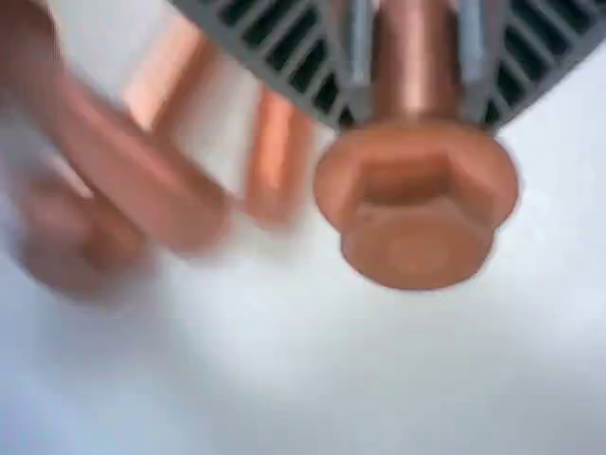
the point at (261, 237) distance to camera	17.7cm
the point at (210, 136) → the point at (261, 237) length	4.5cm
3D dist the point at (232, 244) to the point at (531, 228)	12.3cm
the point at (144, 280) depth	18.4cm
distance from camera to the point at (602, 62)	15.0cm
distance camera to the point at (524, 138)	16.0cm
